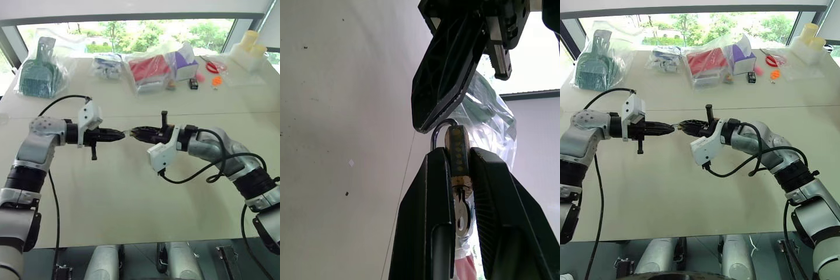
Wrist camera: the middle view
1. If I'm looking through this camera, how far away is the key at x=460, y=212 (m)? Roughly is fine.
About 0.08 meters
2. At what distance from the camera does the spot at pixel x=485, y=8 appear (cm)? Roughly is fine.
About 12 centimeters
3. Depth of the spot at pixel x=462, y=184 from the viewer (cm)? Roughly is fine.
About 9 centimeters
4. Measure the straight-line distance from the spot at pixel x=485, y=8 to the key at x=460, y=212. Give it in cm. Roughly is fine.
About 10 centimeters
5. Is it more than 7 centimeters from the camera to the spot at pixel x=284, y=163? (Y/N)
Y
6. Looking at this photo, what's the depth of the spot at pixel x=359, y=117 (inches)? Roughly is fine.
About 8 inches
